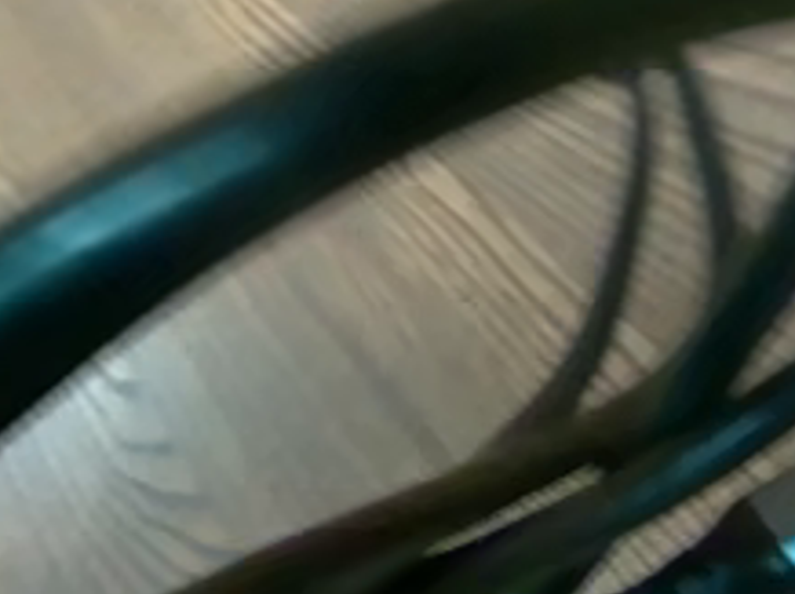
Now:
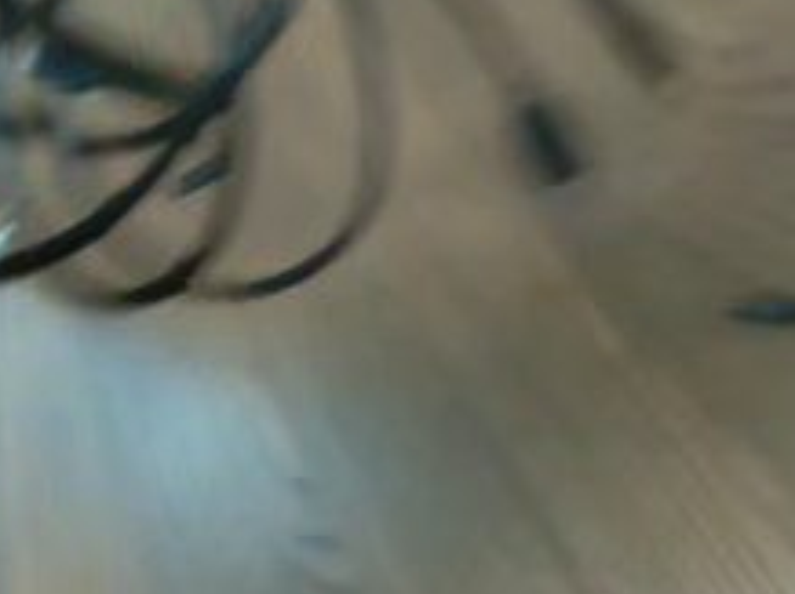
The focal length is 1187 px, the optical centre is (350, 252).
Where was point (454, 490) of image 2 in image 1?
[297, 378]
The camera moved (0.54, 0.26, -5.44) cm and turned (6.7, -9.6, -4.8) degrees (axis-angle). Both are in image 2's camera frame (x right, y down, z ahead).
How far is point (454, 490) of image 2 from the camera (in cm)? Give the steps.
Match in image 1: (297, 378)
Lens distortion: small
With the camera's turn undone = (297, 378) rotated by (-6.7, 9.6, 4.8) degrees = (481, 526)
Parallax in y = 526 - 490 = 36 px
Pixels from centre = 526 - 252 = 274 px
Depth = (focal length * move down - pixels from centre * move ahead) / parallax = (1187 * 0.26 - 274 * (-5.44)) / 36 = (308.62 - (-1490.56)) / 36 = 1799.18 / 36 = 50.0 cm
